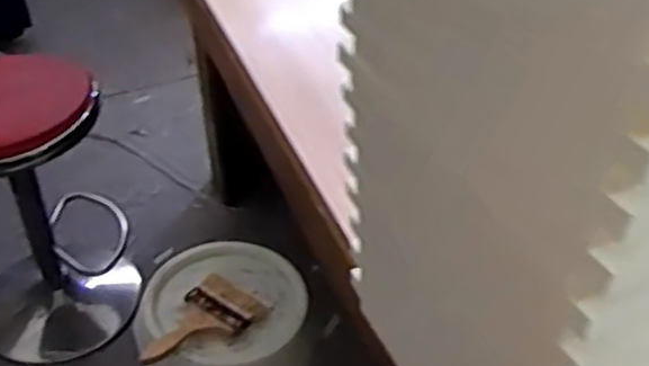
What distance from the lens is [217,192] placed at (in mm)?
2021

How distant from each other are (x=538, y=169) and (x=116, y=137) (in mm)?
1799

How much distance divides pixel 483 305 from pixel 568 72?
7.82 inches

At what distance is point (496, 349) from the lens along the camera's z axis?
2.157 ft

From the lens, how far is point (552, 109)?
0.610 m

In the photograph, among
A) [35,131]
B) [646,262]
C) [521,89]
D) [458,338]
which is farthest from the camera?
[35,131]

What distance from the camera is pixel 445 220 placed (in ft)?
2.157

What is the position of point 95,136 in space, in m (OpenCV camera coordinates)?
(-0.654, -0.132, 2.223)

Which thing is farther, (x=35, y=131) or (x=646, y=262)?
(x=35, y=131)

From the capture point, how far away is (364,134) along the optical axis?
2.015 ft

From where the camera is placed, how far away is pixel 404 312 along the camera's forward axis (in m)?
0.687

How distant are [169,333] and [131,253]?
2.830 ft

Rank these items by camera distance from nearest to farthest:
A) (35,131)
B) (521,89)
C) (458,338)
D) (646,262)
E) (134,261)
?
(646,262) → (521,89) → (458,338) → (35,131) → (134,261)

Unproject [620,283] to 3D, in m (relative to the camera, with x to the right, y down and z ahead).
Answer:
(0.136, 0.046, 0.377)

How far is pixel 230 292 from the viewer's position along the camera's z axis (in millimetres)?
1203

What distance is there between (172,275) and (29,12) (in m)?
1.738

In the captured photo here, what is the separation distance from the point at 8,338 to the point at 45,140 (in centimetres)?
59.4

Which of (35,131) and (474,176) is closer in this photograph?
(474,176)

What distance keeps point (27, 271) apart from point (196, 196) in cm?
47.5

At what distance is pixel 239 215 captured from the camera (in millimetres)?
1990

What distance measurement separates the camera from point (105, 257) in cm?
198.7

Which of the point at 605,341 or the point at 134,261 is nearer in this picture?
the point at 605,341

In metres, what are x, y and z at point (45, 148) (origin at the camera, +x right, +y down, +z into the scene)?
(-0.513, -0.064, 1.427)
